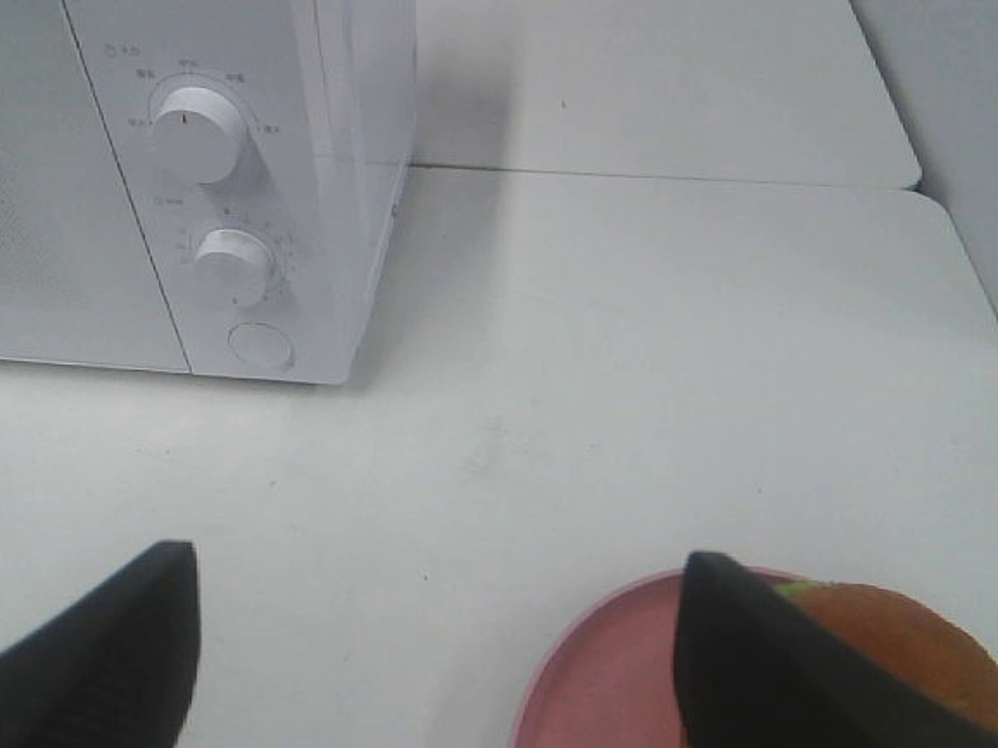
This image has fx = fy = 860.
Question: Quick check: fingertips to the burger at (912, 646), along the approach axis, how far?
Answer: 5.3 inches

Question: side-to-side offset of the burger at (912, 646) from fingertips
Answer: right 6.2 inches

